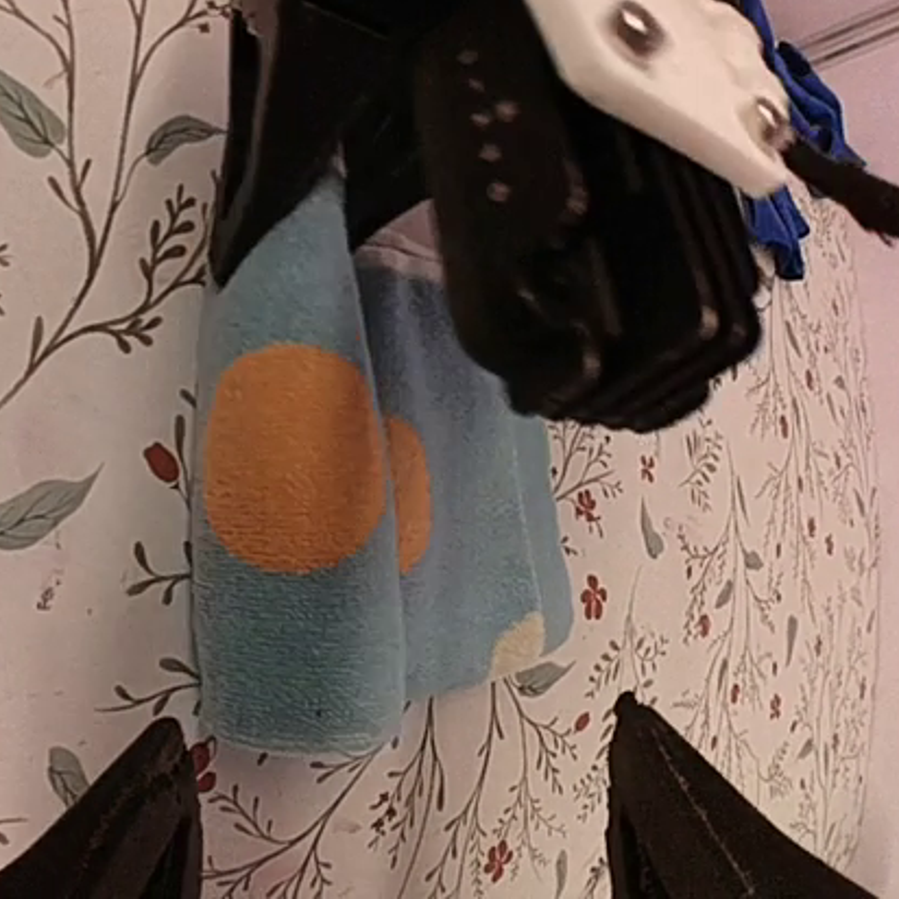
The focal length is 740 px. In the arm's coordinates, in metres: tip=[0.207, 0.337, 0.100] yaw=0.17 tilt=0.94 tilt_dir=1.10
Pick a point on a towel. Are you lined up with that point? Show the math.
Towel: at (378, 561)
Where the gripper would land if lowered vertically: (228, 697)
Gap right in the image ~ 0.025 m
Gap up in the image ~ 0.027 m
Image right, in the arm's axes = (cos(yaw), sin(yaw)) = (cos(0.17), sin(0.17)) = (0.986, 0.169)
Image up, in the arm's axes = (-sin(yaw), cos(yaw)) = (-0.169, 0.986)
Move = gap right * image right + gap up * image up = 0.025 * (0.986, 0.169) + 0.027 * (-0.169, 0.986) = (0.020, 0.031) m
New position = tip + move = (0.207, 0.337) + (0.020, 0.031) = (0.227, 0.368) m
Length of the move = sqrt(0.020**2 + 0.031**2) = 0.037 m
Lined up (within 0.02 m)? 0.037 >= 0.02, so no
